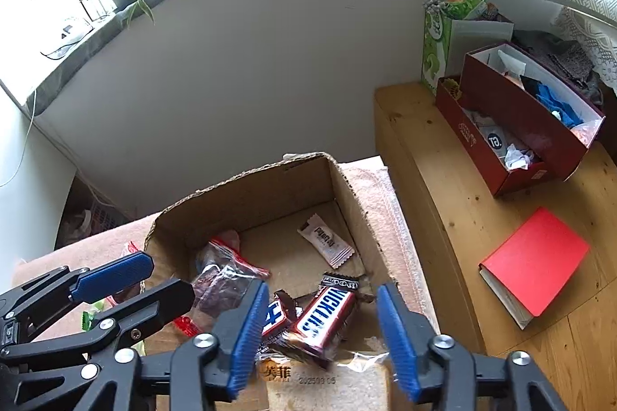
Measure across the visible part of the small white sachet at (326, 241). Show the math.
Physical size ≈ 5.0 cm
Edges: (306, 221), (346, 262)
Size in the image = √((346 - 306)² + (262 - 221)²) = 57 px
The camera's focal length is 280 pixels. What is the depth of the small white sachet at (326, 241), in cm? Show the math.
Distance = focal length × physical size / size in the image = 280 × 5.0 / 57 = 24.6 cm
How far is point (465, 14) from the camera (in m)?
0.411
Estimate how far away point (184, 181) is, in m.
0.849
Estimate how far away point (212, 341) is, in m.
0.075
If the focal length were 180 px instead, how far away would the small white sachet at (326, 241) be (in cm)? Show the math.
Distance = focal length × physical size / size in the image = 180 × 5.0 / 57 = 15.8 cm
